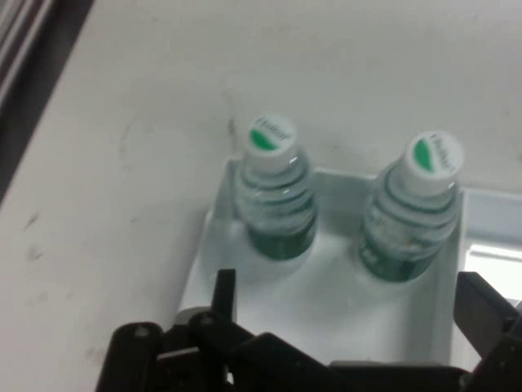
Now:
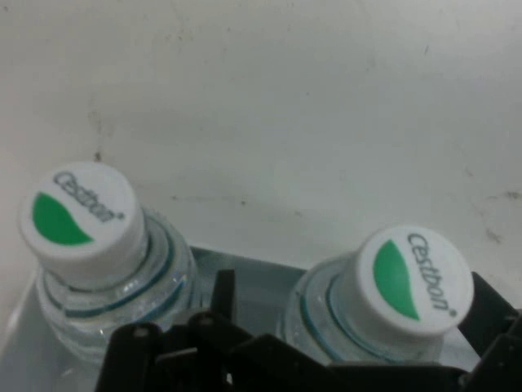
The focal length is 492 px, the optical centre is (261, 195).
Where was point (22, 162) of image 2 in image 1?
[183, 129]
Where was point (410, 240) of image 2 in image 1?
[432, 138]
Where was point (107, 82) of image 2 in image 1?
[231, 69]
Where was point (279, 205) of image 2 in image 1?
[359, 147]
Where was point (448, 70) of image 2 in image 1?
[489, 35]
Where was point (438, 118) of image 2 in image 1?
[481, 74]
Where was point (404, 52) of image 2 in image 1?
[453, 24]
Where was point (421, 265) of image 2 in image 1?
[437, 149]
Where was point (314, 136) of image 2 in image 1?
[384, 96]
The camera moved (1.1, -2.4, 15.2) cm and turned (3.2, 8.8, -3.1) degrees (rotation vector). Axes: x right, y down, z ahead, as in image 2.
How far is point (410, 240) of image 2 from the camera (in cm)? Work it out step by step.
Match in image 1: (432, 138)
Lens distortion: small
With the camera's turn undone = (432, 138) rotated by (-3.2, -8.8, 3.1) degrees = (352, 174)
Parallax in y = 174 - 240 = -66 px
Pixels from centre = 174 - 195 = -21 px
Depth = (focal length * move down - pixels from centre * move ahead) / parallax = (492 * (-2.4) - (-21) * 15.2) / (-66) = (-1180.8 - (-319.2)) / (-66) = -861.6 / (-66) = 13.1 cm
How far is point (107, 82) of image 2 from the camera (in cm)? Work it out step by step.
Match in image 1: (231, 69)
Lens distortion: small
With the camera's turn undone = (231, 69) rotated by (-3.2, -8.8, 3.1) degrees = (161, 92)
Parallax in x = 161 - 107 = 54 px
Pixels from centre = 161 - 261 = -100 px
Depth = (focal length * move right - pixels from centre * move ahead) / parallax = (492 * 1.1 - (-100) * 15.2) / 54 = (541.2 - (-1520)) / 54 = 2061.2 / 54 = 38.2 cm
